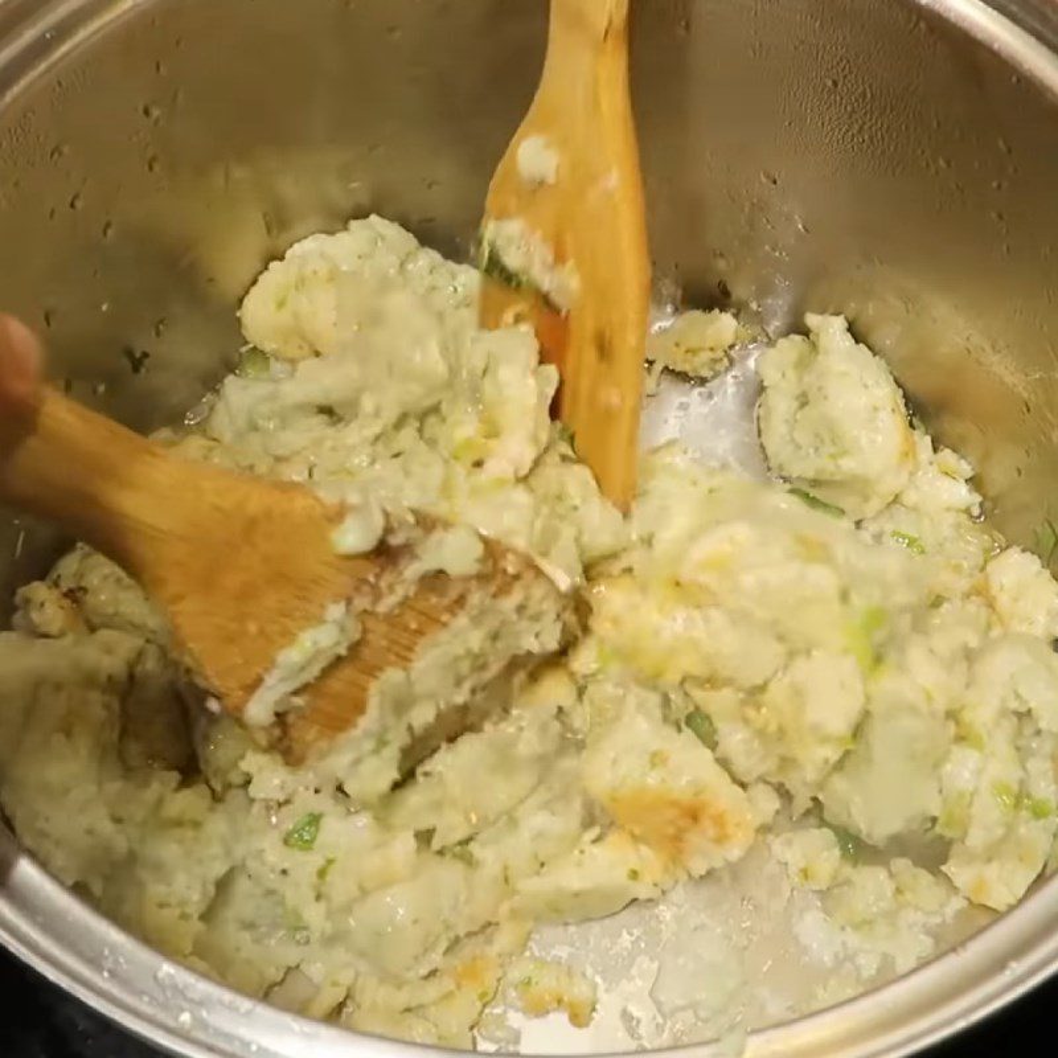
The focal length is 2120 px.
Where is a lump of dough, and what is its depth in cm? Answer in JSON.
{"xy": [835, 418], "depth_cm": 49.0}
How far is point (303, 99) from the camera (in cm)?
47.6
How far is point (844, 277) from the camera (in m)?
0.50
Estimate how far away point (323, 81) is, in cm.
47.4
